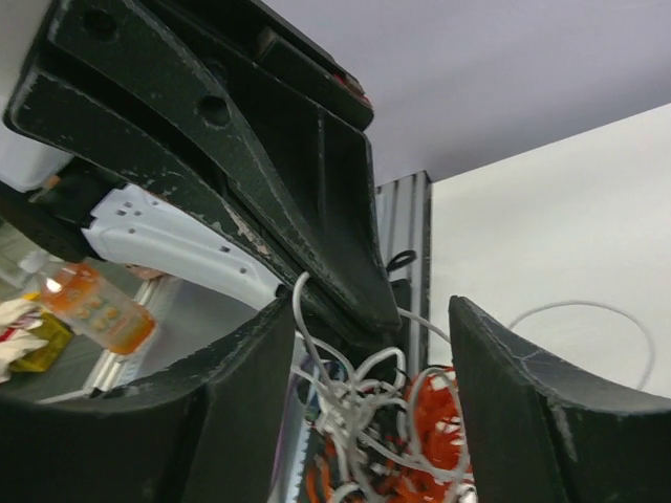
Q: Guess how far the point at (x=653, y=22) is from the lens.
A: 47.9 centimetres
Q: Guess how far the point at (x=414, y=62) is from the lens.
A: 56.3 centimetres
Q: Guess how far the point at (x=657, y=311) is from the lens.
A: 34.9 centimetres
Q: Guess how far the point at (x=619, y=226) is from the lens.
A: 42.2 centimetres
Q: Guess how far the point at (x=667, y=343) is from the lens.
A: 33.0 centimetres
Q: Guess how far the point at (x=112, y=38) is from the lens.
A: 11.9 centimetres
